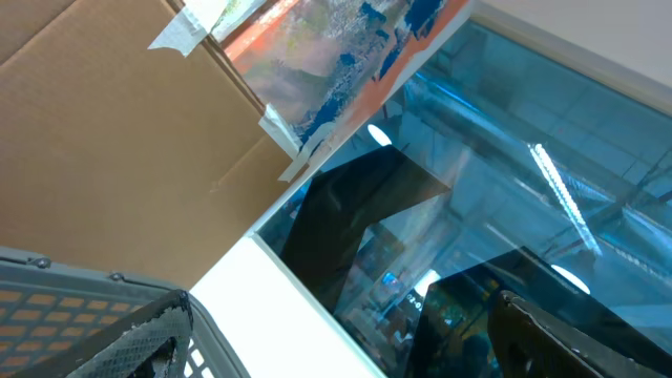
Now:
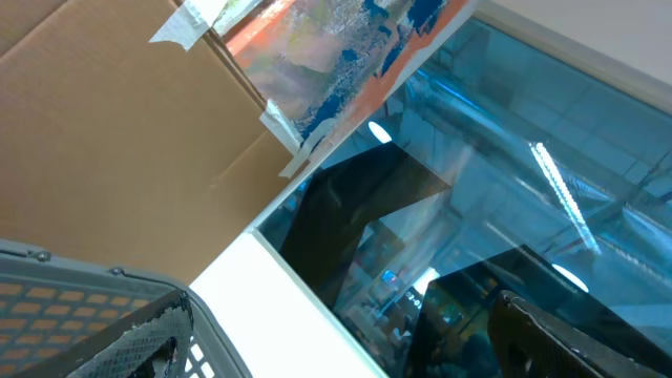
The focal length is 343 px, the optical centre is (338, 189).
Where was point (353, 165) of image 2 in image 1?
[352, 168]
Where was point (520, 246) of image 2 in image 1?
[520, 247]
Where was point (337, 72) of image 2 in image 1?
[335, 77]
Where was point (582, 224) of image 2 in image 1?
[582, 224]
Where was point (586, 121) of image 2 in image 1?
[584, 122]
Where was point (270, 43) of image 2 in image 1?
[268, 48]
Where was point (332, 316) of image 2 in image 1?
[332, 320]
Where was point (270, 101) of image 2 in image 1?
[269, 105]
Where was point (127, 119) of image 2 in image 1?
[126, 125]
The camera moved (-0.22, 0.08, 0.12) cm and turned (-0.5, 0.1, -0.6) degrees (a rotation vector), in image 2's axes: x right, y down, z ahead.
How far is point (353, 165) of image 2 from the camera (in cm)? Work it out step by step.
In image 1: (352, 168)
Lens distortion: small
With the camera's turn undone = (352, 168) rotated by (0.5, -0.1, 0.6) degrees = (352, 165)
Parallax in x = 352 − 353 = -1 px, too small to triangulate
Depth by eye ≈ 95.4 cm
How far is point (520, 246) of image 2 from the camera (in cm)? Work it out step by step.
In image 1: (520, 247)
Lens distortion: small
With the camera's turn undone = (520, 247) rotated by (0.5, -0.1, 0.6) degrees = (518, 246)
Parallax in x = 518 − 520 = -2 px, too small to triangulate
Depth by eye ≈ 80.6 cm
